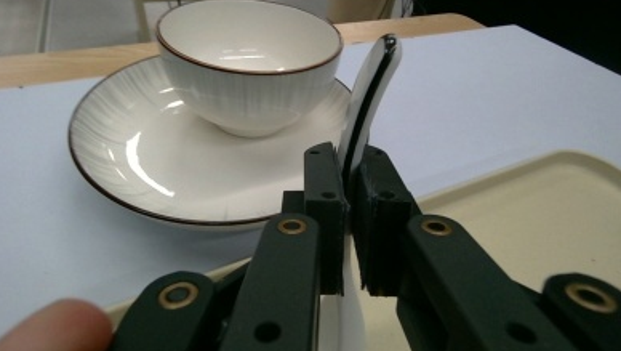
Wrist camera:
Which of the spot at pixel (x=10, y=84) and the spot at pixel (x=223, y=170) is the camera farther from? the spot at pixel (x=10, y=84)
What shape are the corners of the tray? The corner in view is rounded.
Can you estimate how far the white bowl at (x=247, y=48) is from the white plate at (x=144, y=161)? 11.5 centimetres
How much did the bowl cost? Can't tell from a photo.
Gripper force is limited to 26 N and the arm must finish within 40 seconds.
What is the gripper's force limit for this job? The gripper force is limited to 26 N.
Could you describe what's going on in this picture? A dark gripper is holding a slim, pale object upright between its jaws, above a beige tray. Behind it, some white dishware with dark rims sits on a pale tabletop. A fingertip shows at the lower left.
Tell me the distance from the viewpoint to the point at (x=372, y=96). 8.8 centimetres
What distance is the white bowl at (x=247, y=48) from the camera at? 26.3 centimetres
